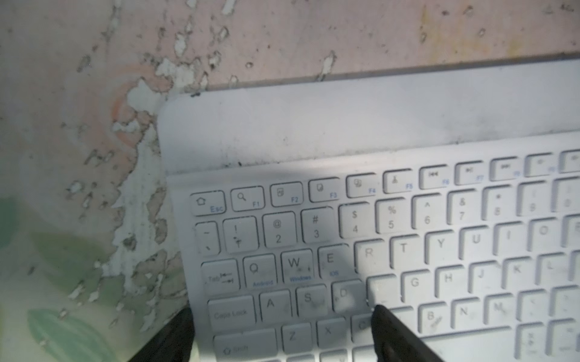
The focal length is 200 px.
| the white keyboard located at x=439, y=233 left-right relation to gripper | Right. |
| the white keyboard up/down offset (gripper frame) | 3.0 cm up. |
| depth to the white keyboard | 9.1 cm. |
